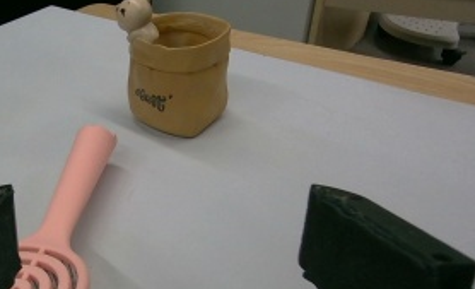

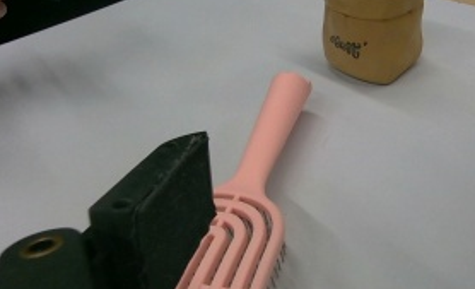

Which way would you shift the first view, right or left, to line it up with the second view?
Right
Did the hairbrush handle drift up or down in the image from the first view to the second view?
Up
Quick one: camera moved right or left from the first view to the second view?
Left
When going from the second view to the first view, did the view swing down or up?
Up
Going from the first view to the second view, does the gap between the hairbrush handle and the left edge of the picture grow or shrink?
Grow
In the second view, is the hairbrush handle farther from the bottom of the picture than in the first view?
Yes
